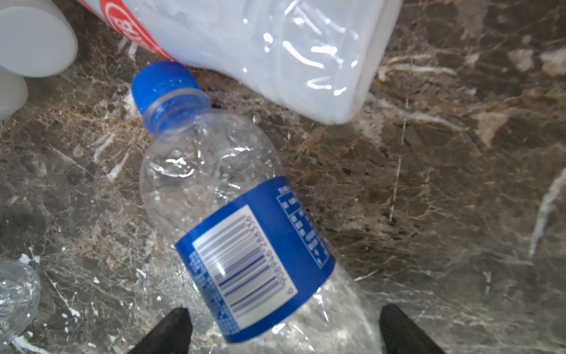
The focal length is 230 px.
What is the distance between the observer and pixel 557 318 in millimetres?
106

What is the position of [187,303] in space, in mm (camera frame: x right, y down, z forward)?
(-62, 77, 149)

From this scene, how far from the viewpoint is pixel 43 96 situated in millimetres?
163

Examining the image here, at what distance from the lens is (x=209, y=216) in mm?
81

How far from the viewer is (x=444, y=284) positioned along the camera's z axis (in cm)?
11.5

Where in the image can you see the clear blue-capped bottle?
(241, 232)

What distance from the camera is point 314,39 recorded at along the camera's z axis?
2.61 inches

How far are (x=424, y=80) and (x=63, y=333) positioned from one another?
289 mm

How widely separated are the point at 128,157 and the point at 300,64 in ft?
0.441

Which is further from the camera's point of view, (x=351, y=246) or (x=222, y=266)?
(x=351, y=246)

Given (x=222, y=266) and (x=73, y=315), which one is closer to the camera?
(x=222, y=266)

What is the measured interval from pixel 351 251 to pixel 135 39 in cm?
13.9

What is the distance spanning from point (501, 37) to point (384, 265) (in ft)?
0.373

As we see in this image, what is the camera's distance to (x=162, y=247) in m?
0.150

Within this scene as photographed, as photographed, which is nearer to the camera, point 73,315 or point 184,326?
point 184,326

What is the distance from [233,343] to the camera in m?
0.082

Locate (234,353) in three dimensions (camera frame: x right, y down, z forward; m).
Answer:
(-0.031, 0.105, 0.143)

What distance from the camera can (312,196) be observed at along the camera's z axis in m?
0.128
